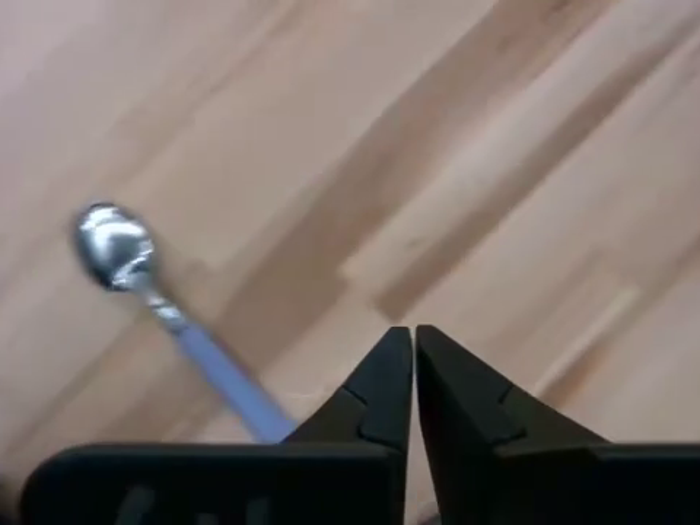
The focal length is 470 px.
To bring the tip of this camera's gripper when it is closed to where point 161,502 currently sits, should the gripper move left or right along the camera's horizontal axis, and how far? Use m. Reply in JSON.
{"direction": "left", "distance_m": 0.030}

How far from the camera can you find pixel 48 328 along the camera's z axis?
0.246 metres

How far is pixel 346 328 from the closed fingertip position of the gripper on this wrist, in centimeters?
14.9

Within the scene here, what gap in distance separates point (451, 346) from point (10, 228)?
0.245 meters

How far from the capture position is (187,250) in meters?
0.249

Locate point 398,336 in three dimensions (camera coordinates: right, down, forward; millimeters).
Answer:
(10, 15, 96)

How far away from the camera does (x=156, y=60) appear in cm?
24.4

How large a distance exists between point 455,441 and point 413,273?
0.187 meters

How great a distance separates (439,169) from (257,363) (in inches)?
5.64

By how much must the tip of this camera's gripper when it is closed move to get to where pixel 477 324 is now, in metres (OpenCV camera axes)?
(0.056, 0.015, 0.152)

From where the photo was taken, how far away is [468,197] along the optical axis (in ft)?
0.846

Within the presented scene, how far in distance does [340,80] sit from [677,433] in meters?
0.285

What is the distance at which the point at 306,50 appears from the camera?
249mm

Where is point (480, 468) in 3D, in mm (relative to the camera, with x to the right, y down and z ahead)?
(18, 28, 62)

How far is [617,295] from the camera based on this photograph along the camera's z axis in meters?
0.266

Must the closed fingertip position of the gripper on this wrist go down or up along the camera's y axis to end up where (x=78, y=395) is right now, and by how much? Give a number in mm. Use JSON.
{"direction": "down", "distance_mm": 49}

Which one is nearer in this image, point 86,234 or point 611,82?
point 86,234

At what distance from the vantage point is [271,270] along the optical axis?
0.252 meters

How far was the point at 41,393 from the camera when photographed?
247 millimetres

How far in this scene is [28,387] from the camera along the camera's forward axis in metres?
0.247

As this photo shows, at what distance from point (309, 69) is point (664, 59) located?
20.3 cm

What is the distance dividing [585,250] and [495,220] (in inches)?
2.23

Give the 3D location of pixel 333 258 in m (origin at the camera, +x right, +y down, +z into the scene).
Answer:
(-0.009, -0.002, 0.254)
